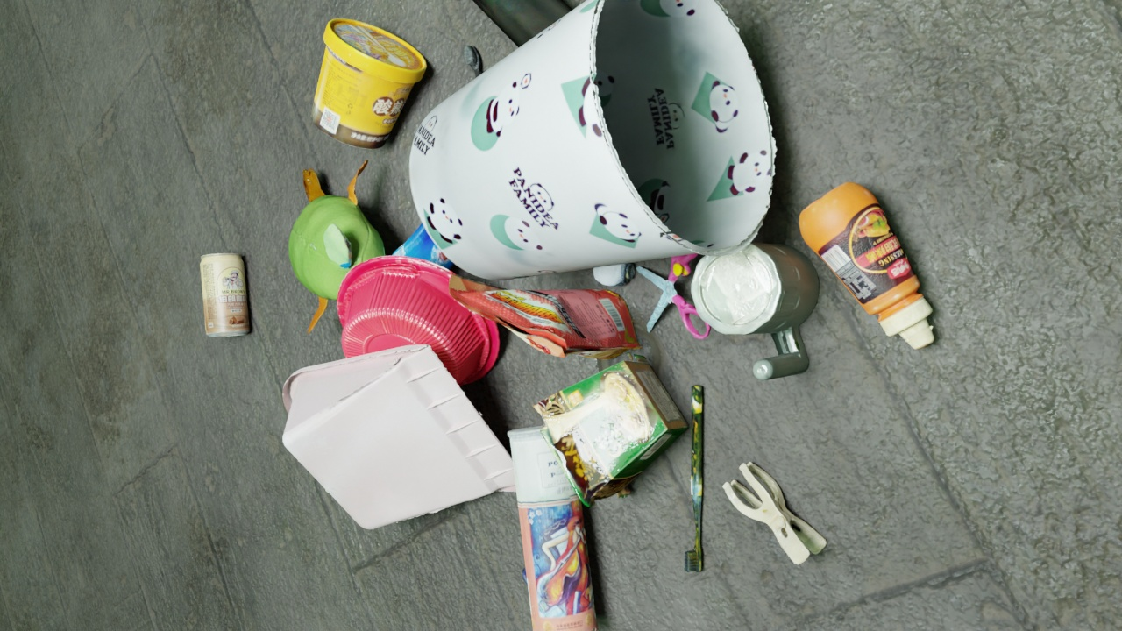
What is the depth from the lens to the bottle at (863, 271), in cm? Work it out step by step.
Edges: (814, 201), (935, 339)
Real size across the view ~ 15.4 cm
Size in the image = sqrt((935 - 814)**2 + (339 - 201)**2) = 184 px
Focal length ~ 800 px
Distance = focal length * real size / size in the image = 800 * 15.4 / 184 = 67.0 cm
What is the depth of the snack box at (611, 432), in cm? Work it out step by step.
Edges: (559, 461), (675, 403)
Real size across the view ~ 12.7 cm
Size in the image = sqrt((675 - 559)**2 + (461 - 403)**2) = 130 px
Distance = focal length * real size / size in the image = 800 * 12.7 / 130 = 78.2 cm
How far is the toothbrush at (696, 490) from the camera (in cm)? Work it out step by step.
Edges: (694, 385), (694, 572)
Real size across the view ~ 18.3 cm
Size in the image = 572 - 385 = 187 px
Distance = focal length * real size / size in the image = 800 * 18.3 / 187 = 78.3 cm
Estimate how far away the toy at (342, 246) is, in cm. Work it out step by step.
Edges: (367, 161), (308, 332)
Real size across the view ~ 22.1 cm
Size in the image = sqrt((367 - 308)**2 + (332 - 161)**2) = 181 px
Distance = focal length * real size / size in the image = 800 * 22.1 / 181 = 97.7 cm
